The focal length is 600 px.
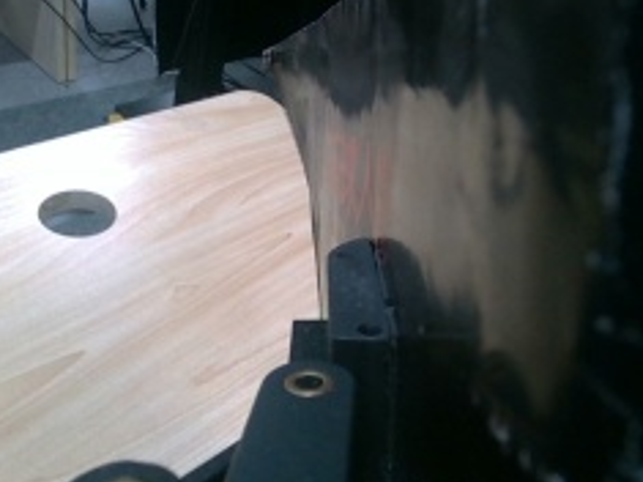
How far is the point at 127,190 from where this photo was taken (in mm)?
440

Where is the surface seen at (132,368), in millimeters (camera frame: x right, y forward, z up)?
(-104, 327, -70)

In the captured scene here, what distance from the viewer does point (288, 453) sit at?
0.062 metres

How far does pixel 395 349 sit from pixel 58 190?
392mm

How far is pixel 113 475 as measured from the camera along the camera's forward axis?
0.062 meters

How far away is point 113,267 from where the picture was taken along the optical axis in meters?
0.380

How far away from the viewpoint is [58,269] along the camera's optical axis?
0.366m

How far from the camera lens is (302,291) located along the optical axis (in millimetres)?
406

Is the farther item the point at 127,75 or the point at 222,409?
the point at 127,75

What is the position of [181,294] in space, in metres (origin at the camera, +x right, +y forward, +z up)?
(-0.088, 0.377, -0.034)

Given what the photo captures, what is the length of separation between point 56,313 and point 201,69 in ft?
4.240

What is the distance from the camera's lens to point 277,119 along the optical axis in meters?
0.574

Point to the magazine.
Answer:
[513,201]

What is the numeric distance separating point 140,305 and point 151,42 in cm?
182.3

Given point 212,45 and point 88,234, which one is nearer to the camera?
point 88,234

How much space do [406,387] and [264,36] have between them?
64.31 inches

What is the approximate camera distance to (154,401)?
12.41 inches

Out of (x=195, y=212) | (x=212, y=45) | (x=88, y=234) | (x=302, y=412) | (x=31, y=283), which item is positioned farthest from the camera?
(x=212, y=45)
